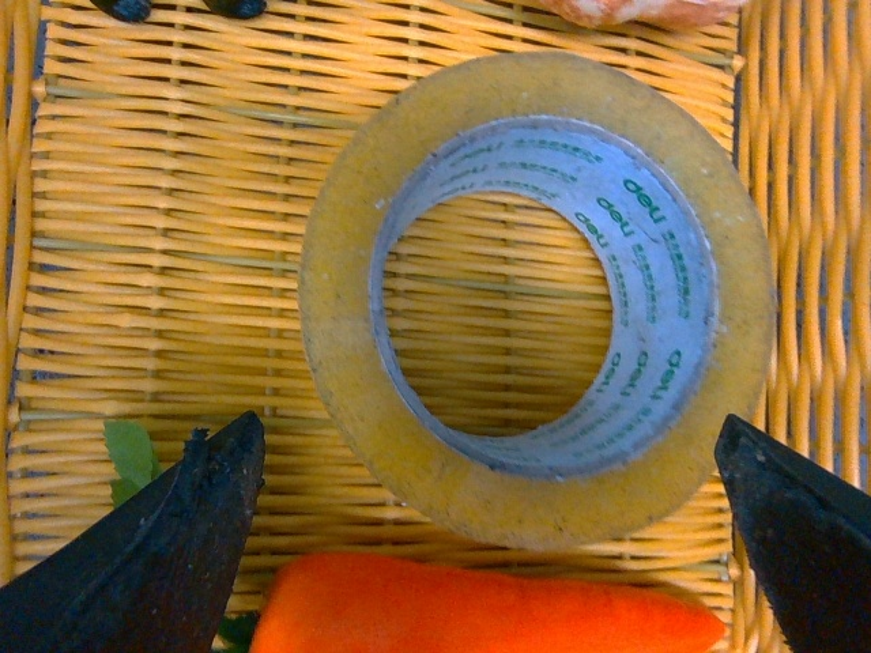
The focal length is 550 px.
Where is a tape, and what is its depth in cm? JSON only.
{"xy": [554, 128], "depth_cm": 12.5}
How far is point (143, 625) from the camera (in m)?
0.07
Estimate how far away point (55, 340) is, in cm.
14.6
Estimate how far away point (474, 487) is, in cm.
11.3
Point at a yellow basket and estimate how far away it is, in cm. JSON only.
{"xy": [165, 176], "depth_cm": 15.3}
